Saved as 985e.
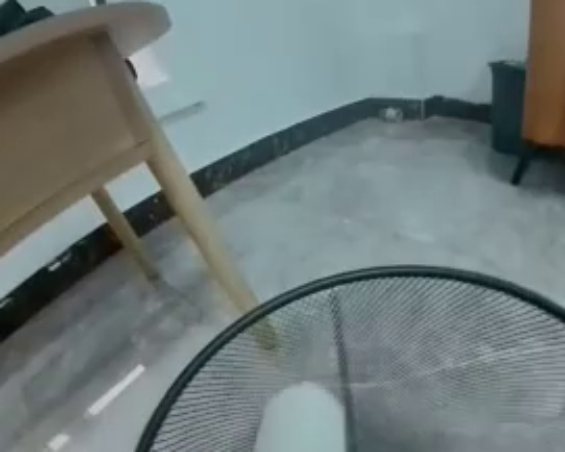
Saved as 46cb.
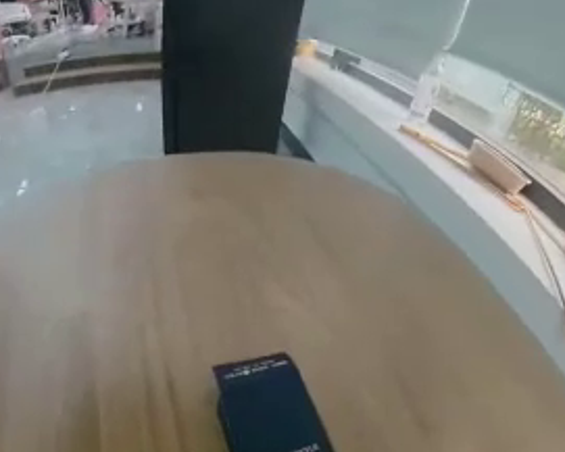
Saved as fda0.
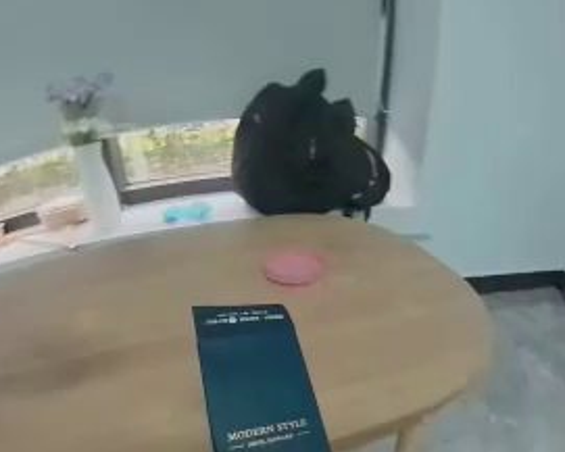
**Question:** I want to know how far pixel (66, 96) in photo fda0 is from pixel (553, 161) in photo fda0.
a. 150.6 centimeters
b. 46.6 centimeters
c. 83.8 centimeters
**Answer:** a.

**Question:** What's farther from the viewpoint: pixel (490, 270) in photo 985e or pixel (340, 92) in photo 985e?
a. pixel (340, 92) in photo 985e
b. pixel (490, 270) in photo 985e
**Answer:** a.

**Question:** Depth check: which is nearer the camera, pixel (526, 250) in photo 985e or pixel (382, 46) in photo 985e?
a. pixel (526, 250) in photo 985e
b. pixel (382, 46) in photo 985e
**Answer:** a.

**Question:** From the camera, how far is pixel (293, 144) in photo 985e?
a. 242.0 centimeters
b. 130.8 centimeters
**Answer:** b.

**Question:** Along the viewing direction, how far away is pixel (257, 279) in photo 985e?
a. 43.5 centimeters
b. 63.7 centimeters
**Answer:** b.

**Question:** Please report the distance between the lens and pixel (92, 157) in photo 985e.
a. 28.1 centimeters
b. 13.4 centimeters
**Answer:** a.

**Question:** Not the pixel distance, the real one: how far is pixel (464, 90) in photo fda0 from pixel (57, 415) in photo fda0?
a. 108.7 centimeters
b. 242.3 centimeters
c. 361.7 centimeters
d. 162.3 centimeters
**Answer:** a.

